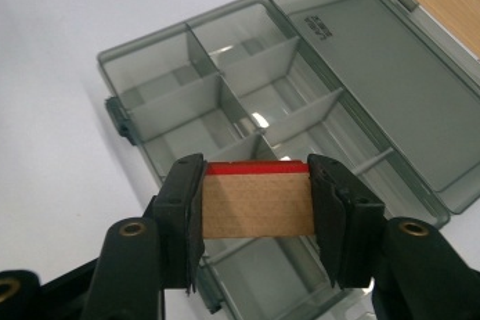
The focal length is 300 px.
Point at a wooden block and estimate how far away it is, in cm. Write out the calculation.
Location: (256, 191)
Edges: (256, 163), (258, 236)
Apparent span = √((258 − 256)² + (236 − 163)²) = 73 px
Physical span ≈ 2.0 cm
Distance = focal length × physical span / apparent span = 300 × 2.0 / 73 = 8.2 cm
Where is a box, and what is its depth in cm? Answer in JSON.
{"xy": [329, 74], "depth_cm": 20.3}
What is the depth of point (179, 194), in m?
0.07
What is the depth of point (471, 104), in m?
0.24
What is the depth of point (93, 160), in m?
0.21
